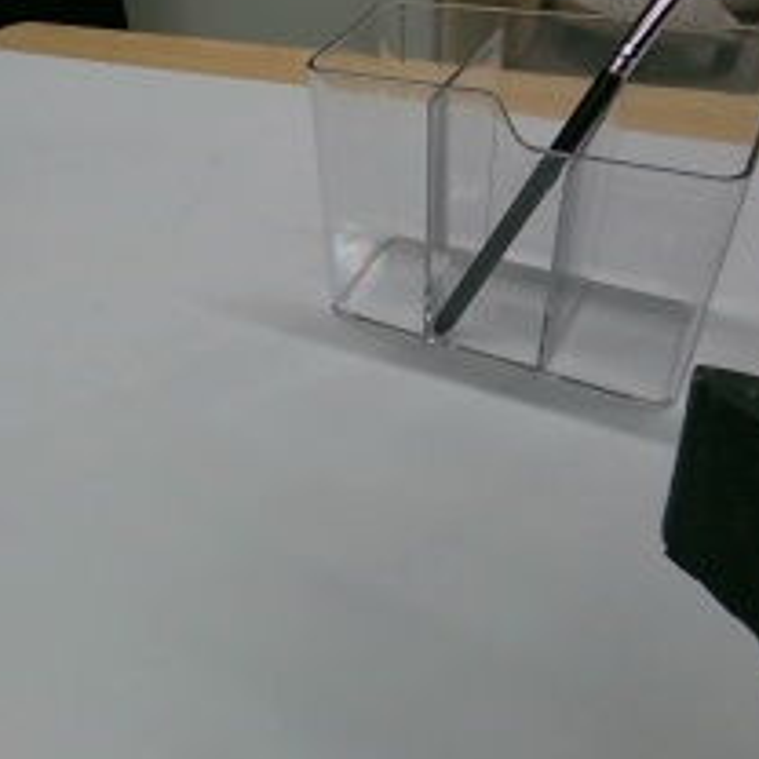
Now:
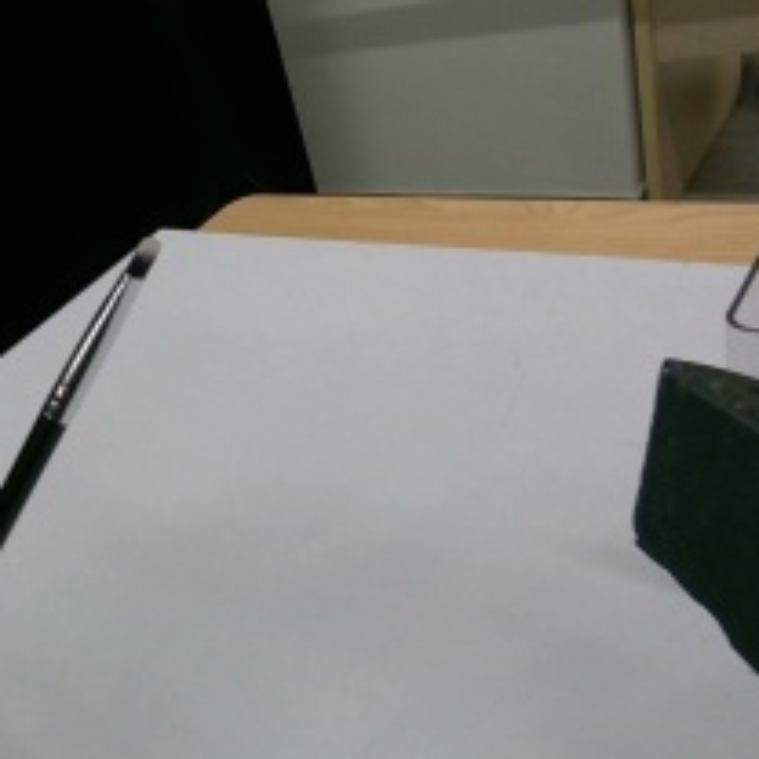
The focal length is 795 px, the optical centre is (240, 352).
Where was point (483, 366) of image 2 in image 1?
[191, 167]
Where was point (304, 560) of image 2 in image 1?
out of view
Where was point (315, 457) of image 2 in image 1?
[22, 234]
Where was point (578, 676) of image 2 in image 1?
[193, 390]
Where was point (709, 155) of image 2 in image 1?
hidden
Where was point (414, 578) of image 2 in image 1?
[81, 324]
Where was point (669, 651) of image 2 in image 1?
[269, 371]
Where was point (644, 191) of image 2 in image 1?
hidden
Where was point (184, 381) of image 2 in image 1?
out of view
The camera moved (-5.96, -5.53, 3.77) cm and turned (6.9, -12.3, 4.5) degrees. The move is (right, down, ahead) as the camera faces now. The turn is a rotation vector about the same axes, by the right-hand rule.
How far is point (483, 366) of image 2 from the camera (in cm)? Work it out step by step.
Match in image 1: (191, 167)
Lens distortion: small
Without the rotation = (191, 167) rotated by (-6.9, 12.3, -4.5) degrees = (351, 262)
Shift in x = 351 - 483 = -132 px
Pixels from centre = 351 - 240 = 111 px
Depth = (focal length * move right - pixels from centre * move ahead) / shift = (795 * (-5.96) - 111 * 3.77) / (-132) = (-4738.2 - 418.47) / (-132) = -5156.67 / (-132) = 39.1 cm
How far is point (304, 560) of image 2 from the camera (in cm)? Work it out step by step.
Match in image 1: out of view, so can't triangulate
Depth ~ 32.9 cm
